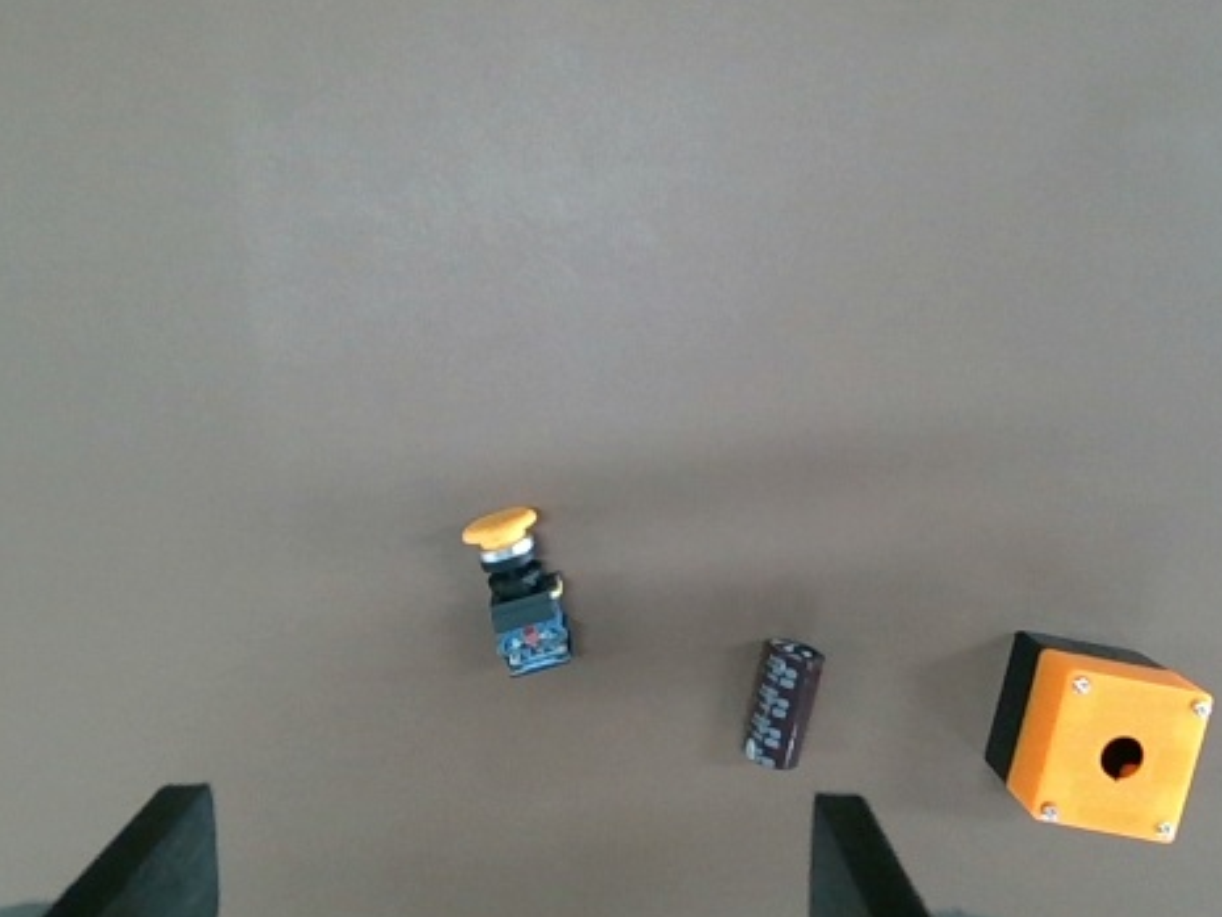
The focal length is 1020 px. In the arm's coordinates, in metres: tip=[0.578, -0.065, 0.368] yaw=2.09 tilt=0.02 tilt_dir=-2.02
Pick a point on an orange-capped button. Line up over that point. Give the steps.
Orange-capped button: at (521, 592)
Where the gripper would land: (571, 493)
Offset right in the image ≈ -0.025 m
Offset up in the image ≈ -0.047 m
Image right, in the arm's axes = (cos(yaw), sin(yaw)) = (cos(2.09), sin(2.09)) = (-0.496, 0.868)
Image up, in the arm's axes = (-sin(yaw), cos(yaw)) = (-0.868, -0.496)
Move = offset right * image right + offset up * image up = -0.025 * (-0.496, 0.868) + (-0.047) * (-0.868, -0.496) = (0.053, 0.002) m
Goal = tip + move = (0.578, -0.065) + (0.053, 0.002) = (0.631, -0.063) m
Distance to move = sqrt(0.053^2 + 0.002^2) = 0.053 m
Lined up before moving (within 0.02 m)? 0.053 >= 0.02, so no
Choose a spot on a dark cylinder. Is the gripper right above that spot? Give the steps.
Dark cylinder: at (784, 702)
Where the gripper would land: (571, 493)
Offset right in the image ≈ 0.107 m
Offset up in the image ≈ -0.106 m
Image right, in the arm's axes = (cos(yaw), sin(yaw)) = (cos(2.09), sin(2.09)) = (-0.496, 0.868)
Image up, in the arm's axes = (-sin(yaw), cos(yaw)) = (-0.868, -0.496)
Move = offset right * image right + offset up * image up = 0.107 * (-0.496, 0.868) + (-0.106) * (-0.868, -0.496) = (0.039, 0.145) m
Goal = tip + move = (0.578, -0.065) + (0.039, 0.145) = (0.617, 0.080) m
Distance to move = sqrt(0.039^2 + 0.145^2) = 0.150 m
Lined up (within 0.02 m)? 0.150 >= 0.02, so no
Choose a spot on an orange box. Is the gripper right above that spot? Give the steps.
Orange box: at (1099, 737)
Where the gripper would land: (571, 493)
Offset right in the image ≈ 0.251 m
Offset up in the image ≈ -0.113 m
Image right, in the arm's axes = (cos(yaw), sin(yaw)) = (cos(2.09), sin(2.09)) = (-0.496, 0.868)
Image up, in the arm's axes = (-sin(yaw), cos(yaw)) = (-0.868, -0.496)
Move = offset right * image right + offset up * image up = 0.251 * (-0.496, 0.868) + (-0.113) * (-0.868, -0.496) = (-0.026, 0.274) m
Goal = tip + move = (0.578, -0.065) + (-0.026, 0.274) = (0.552, 0.209) m
Distance to move = sqrt((-0.026)^2 + 0.274^2) = 0.275 m
Lined up (within 0.02 m)? 0.275 >= 0.02, so no
